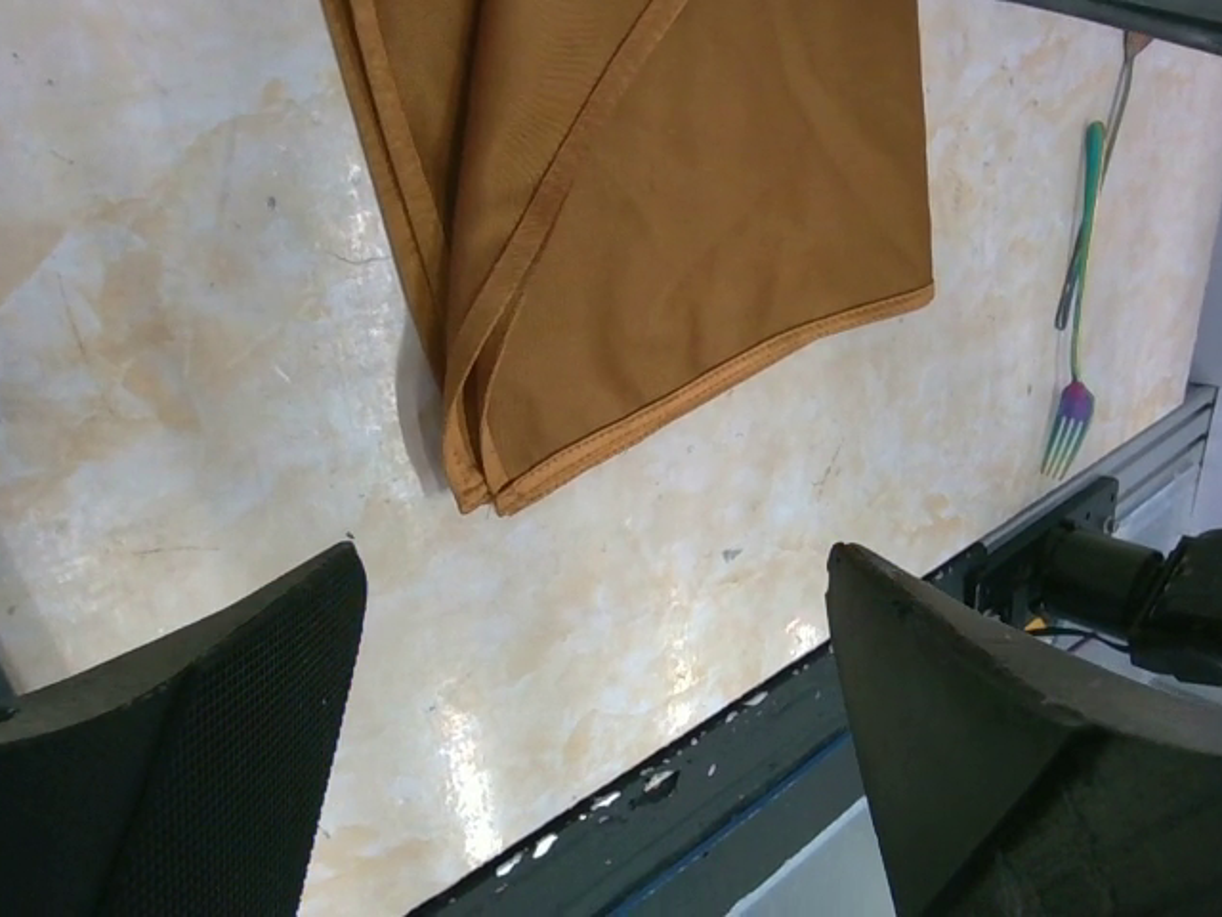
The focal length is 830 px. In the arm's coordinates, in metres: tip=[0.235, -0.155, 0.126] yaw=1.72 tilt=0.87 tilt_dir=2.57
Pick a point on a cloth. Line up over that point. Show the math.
Cloth: pixel (646, 157)
Going straight down, the gripper lands at: (350, 447)
Gap right in the picture ≈ 0.106 m
Gap up in the picture ≈ 0.084 m
Picture right, in the arm's axes = (cos(yaw), sin(yaw)) = (cos(1.72), sin(1.72)) = (-0.149, 0.989)
Picture up, in the arm's axes = (-sin(yaw), cos(yaw)) = (-0.989, -0.149)
Move = gap right * picture right + gap up * picture up = 0.106 * (-0.149, 0.989) + 0.084 * (-0.989, -0.149) = (-0.099, 0.092) m
Goal = tip + move = (0.235, -0.155) + (-0.099, 0.092) = (0.136, -0.063) m
Distance to move = sqrt((-0.099)^2 + 0.092^2) = 0.135 m
Lined up already (within 0.02 m)? 0.135 >= 0.02, so no
